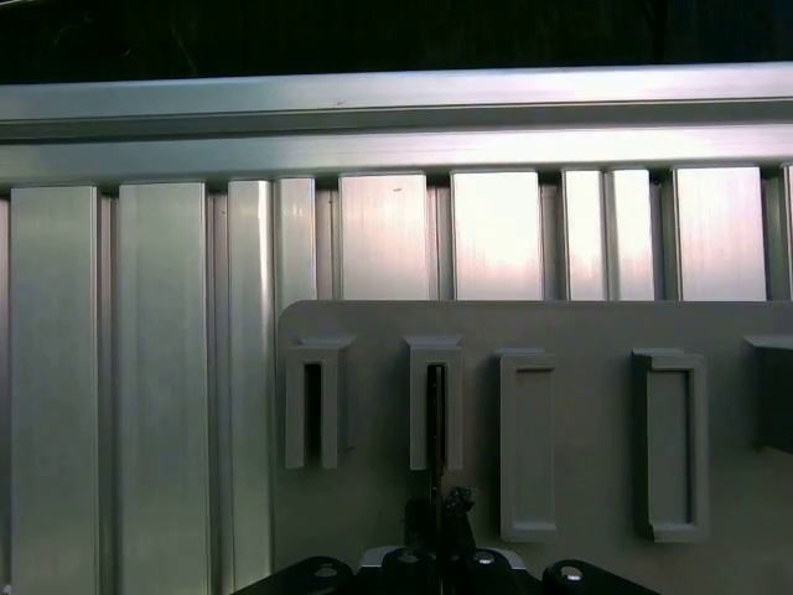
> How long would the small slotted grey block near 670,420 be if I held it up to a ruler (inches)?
2.4 inches
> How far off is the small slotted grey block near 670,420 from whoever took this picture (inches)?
6.1 inches
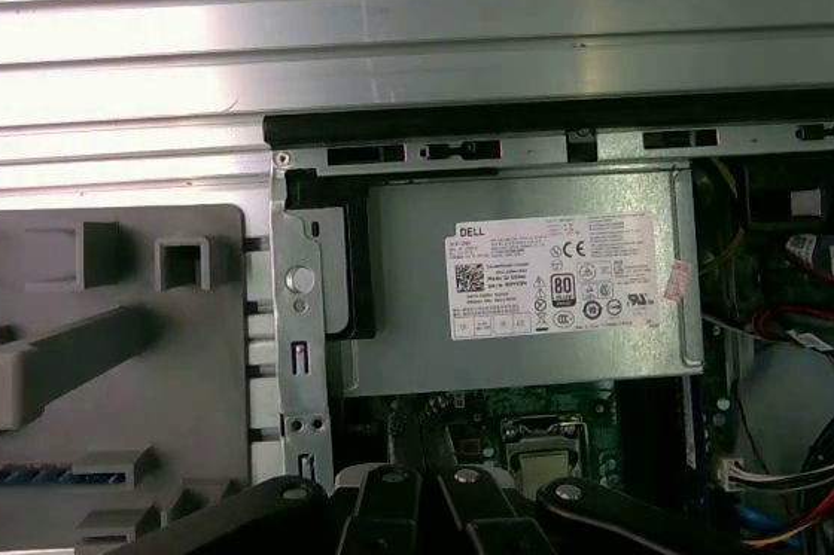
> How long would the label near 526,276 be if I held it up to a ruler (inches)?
3.0 inches
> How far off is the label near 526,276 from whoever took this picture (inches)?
8.5 inches
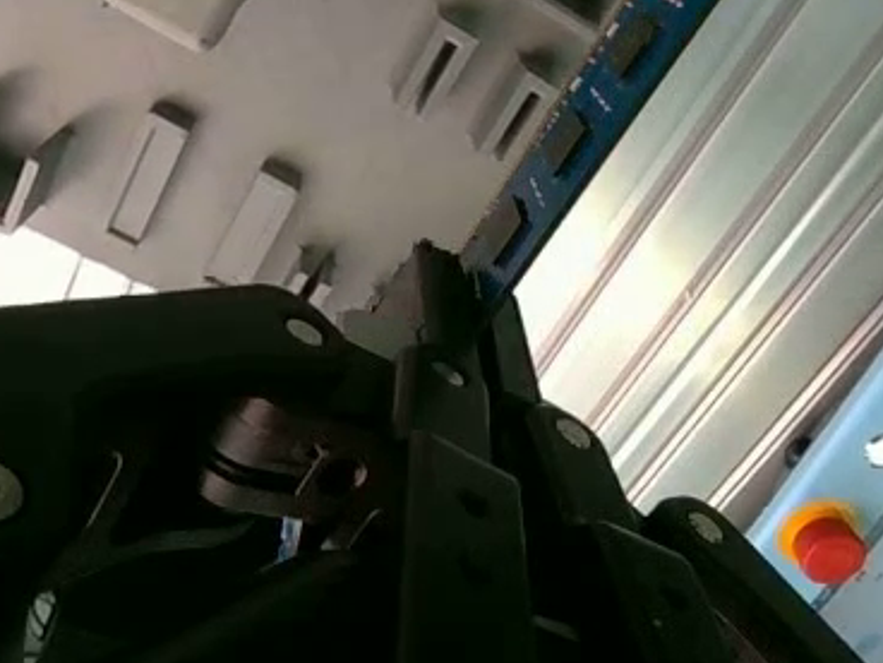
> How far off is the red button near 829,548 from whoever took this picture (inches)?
16.3 inches
